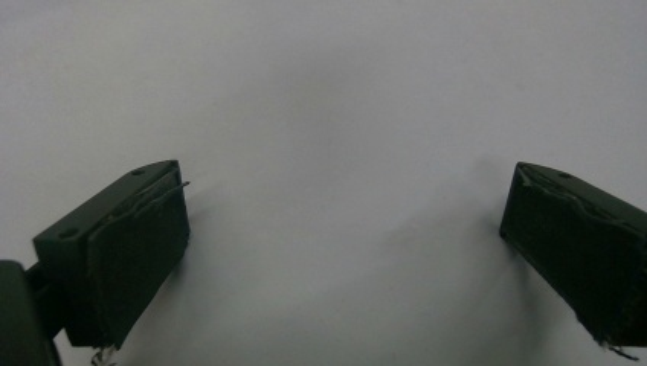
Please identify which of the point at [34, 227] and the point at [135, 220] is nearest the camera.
the point at [135, 220]
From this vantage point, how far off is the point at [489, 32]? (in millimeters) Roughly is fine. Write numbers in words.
one hundred thirty-six millimetres
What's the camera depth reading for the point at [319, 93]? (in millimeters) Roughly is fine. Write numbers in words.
one hundred twenty millimetres
